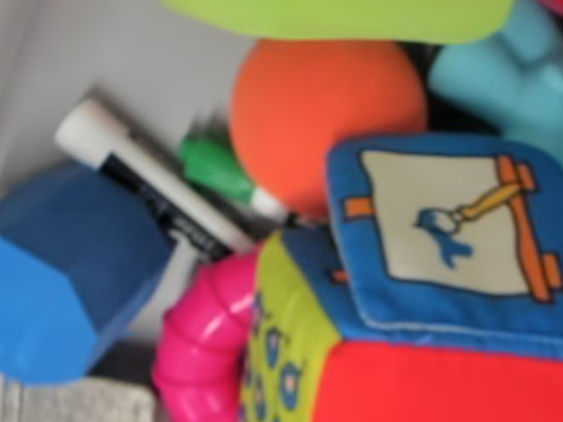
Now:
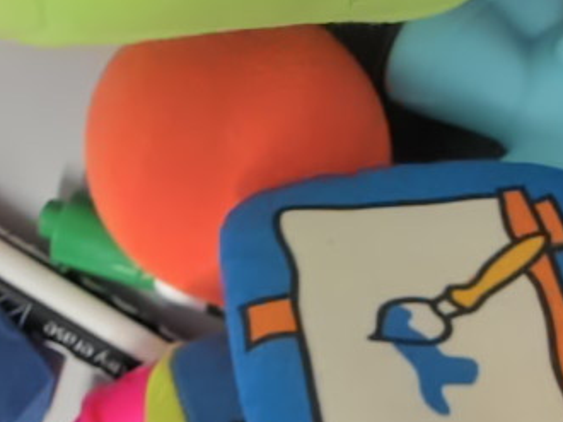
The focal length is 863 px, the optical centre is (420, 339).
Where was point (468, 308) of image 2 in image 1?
[470, 218]
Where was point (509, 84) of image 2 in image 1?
[508, 90]
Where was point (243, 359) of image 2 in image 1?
[341, 226]
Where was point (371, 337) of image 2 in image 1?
[414, 225]
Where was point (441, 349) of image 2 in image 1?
[452, 237]
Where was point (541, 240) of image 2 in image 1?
[518, 186]
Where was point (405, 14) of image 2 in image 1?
[451, 41]
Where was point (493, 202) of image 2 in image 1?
[491, 160]
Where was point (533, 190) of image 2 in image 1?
[516, 156]
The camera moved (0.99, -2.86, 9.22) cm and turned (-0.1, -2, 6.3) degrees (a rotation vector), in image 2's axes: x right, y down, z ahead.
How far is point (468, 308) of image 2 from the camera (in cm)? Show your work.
In image 1: (470, 218)
Lens distortion: small
Corrected for the turn = (470, 218) rotated by (0.1, 2, -6.3) degrees = (487, 210)
Disparity in y = 210 - 308 = -98 px
Pixels from centre = 210 - 339 = -129 px
Depth = (focal length * move down - pixels from centre * move ahead) / disparity = (863 * (-2.86) - (-129) * 9.22) / (-98) = (-2468.18 - (-1189.38)) / (-98) = -1278.8 / (-98) = 13.0 cm
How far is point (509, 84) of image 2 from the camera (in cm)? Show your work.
In image 1: (508, 90)
Lens distortion: small
Corrected for the turn = (508, 90) rotated by (0.1, 2, -6.3) degrees = (510, 78)
Disparity in y = 78 - 84 = -6 px, too small to triangulate
Depth by eye: about 16.3 cm
